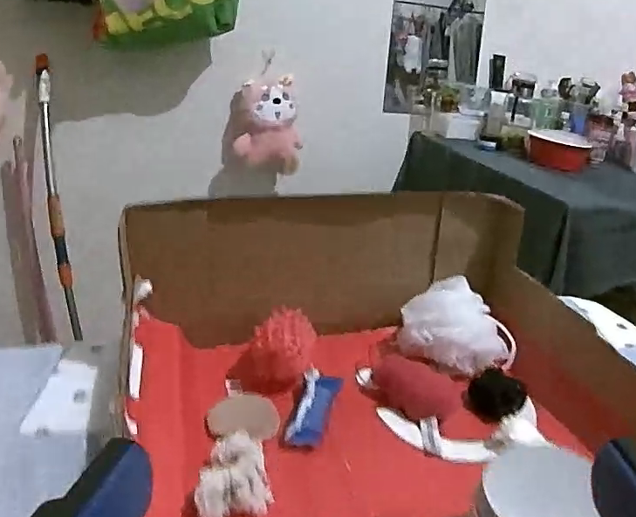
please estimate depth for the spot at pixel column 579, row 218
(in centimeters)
About 86.0 centimeters.
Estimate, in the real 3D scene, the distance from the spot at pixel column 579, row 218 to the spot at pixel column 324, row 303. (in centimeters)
About 61.2 centimeters.
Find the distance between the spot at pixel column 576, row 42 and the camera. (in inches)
About 55.2 inches.
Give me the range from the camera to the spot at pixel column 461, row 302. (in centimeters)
About 42.2 centimeters.
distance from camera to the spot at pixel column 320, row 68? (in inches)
About 49.3 inches.
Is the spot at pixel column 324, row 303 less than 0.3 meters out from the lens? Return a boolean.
False
